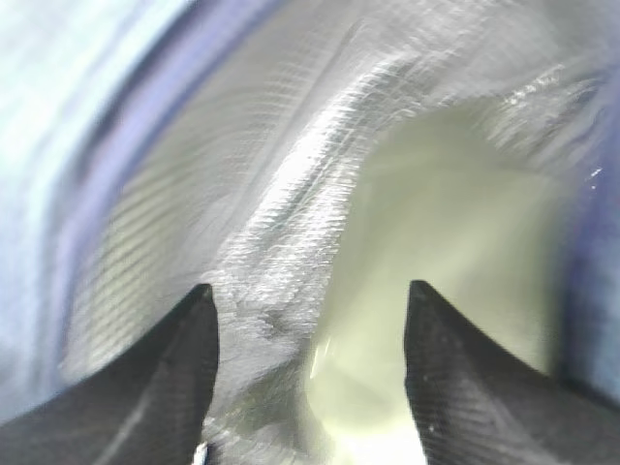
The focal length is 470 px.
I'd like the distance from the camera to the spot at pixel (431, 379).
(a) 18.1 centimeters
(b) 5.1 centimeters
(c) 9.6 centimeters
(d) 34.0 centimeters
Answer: (c) 9.6 centimeters
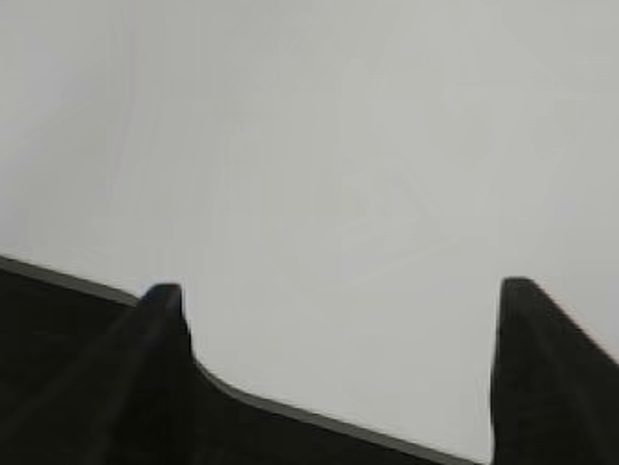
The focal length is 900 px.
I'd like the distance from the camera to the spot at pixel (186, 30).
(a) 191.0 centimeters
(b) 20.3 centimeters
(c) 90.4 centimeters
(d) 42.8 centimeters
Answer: (d) 42.8 centimeters
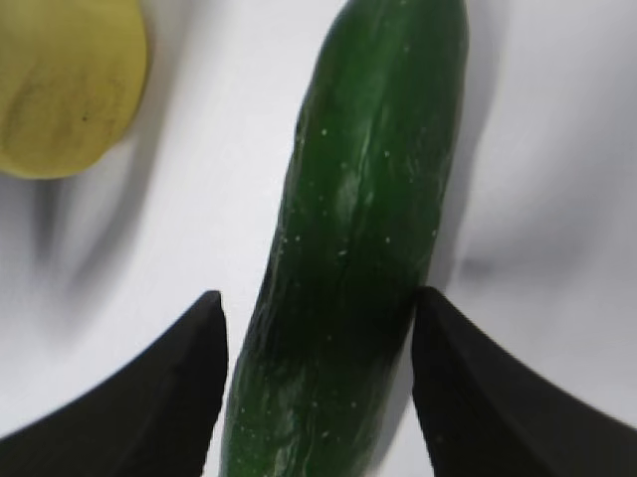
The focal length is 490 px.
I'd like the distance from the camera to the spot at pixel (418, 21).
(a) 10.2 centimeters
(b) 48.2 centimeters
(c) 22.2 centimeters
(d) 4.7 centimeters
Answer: (a) 10.2 centimeters
